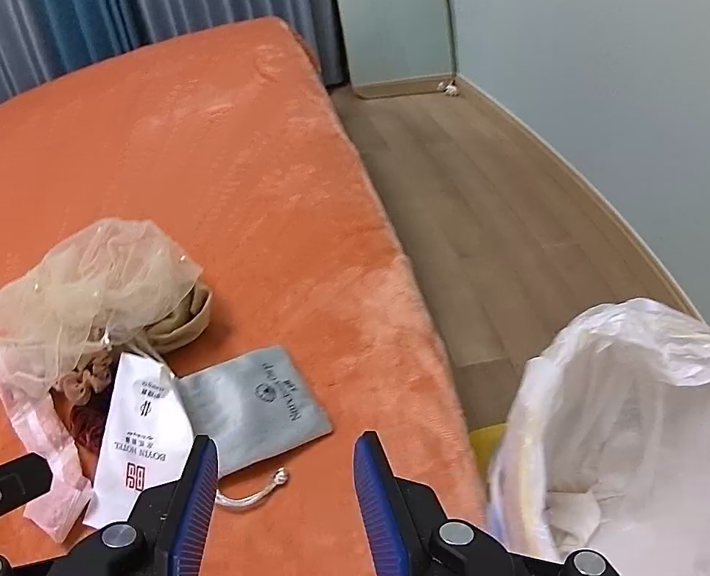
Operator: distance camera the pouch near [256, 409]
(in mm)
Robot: 257 mm
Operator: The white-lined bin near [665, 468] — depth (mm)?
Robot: 317 mm
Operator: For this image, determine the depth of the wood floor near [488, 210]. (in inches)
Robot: 48.9 in
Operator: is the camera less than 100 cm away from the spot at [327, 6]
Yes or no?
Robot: No
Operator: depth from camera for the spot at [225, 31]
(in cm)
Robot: 116.9 cm
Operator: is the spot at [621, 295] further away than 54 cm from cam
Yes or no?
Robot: Yes
